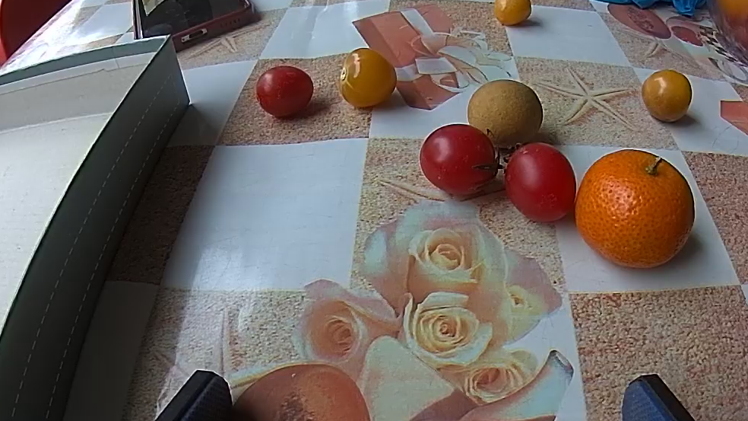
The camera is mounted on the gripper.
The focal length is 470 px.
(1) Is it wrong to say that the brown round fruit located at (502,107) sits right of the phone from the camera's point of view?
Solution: no
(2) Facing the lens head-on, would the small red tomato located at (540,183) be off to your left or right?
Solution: left
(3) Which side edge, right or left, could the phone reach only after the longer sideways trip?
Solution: right
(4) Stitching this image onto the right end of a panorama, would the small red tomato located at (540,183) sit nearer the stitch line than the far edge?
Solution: no
